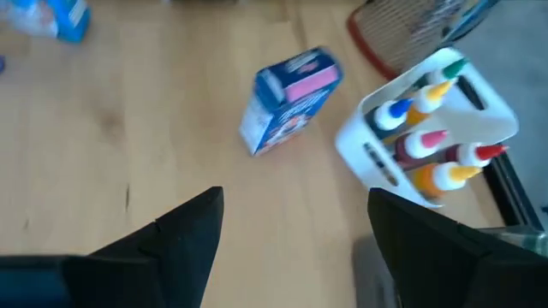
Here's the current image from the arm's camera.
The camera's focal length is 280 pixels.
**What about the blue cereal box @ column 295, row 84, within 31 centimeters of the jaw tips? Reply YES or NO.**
YES.

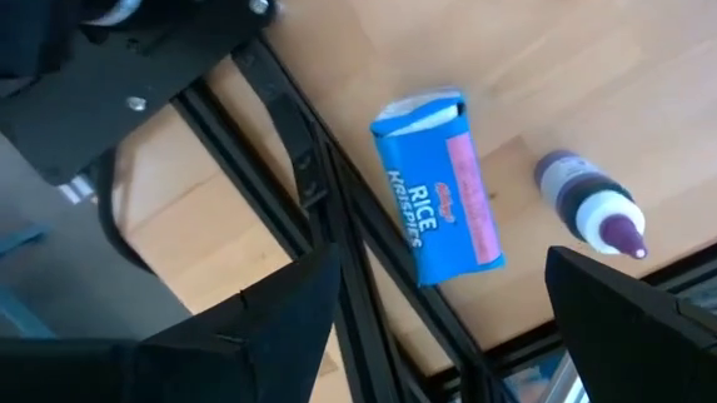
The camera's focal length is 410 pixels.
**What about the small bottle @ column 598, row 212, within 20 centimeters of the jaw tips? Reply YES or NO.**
YES.

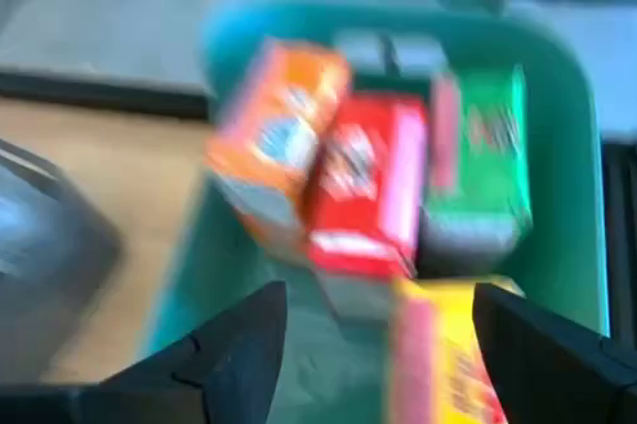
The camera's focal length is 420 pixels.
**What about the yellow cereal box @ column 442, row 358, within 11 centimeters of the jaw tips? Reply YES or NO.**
YES.

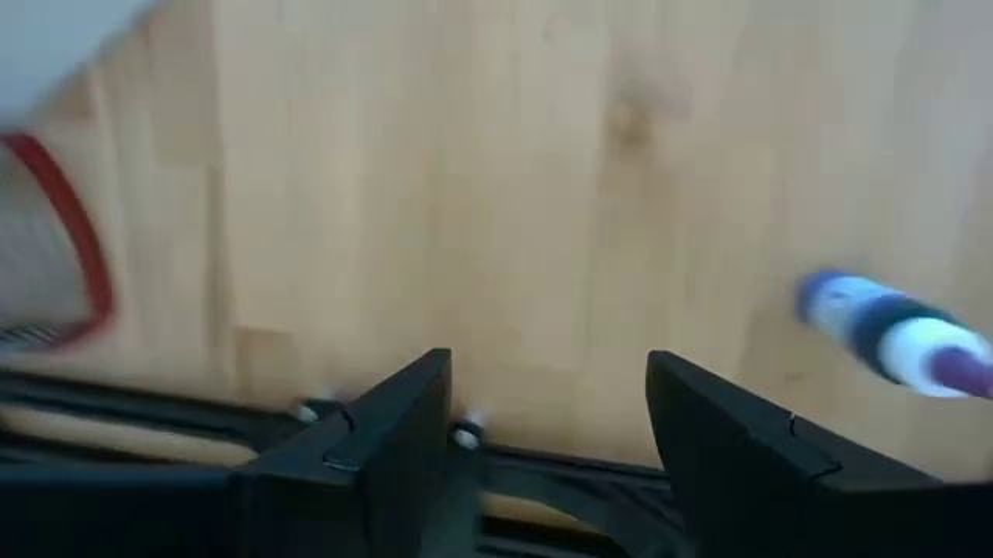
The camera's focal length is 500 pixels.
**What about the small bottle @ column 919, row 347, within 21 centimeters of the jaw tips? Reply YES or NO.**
YES.

